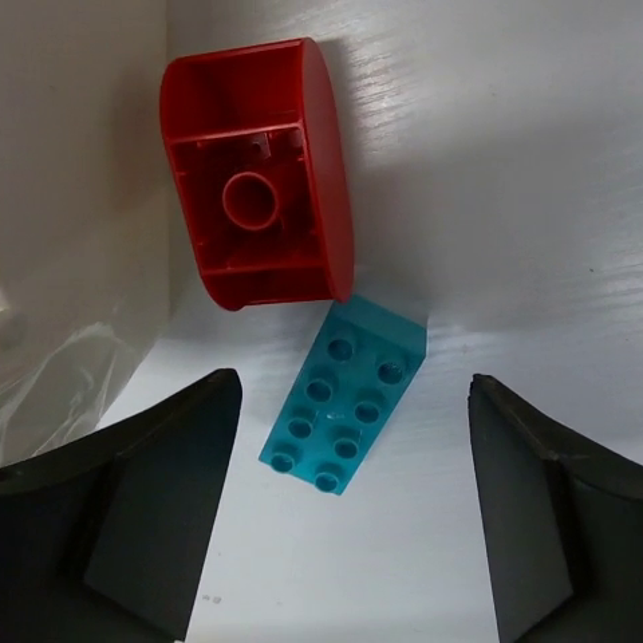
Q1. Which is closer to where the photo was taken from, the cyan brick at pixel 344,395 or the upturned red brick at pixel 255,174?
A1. the upturned red brick

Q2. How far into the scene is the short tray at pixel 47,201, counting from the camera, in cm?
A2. about 10.6 cm

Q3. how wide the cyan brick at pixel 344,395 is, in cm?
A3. about 3.1 cm

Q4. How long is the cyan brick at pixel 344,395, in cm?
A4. about 6.5 cm

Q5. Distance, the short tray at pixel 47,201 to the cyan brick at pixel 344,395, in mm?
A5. about 93 mm

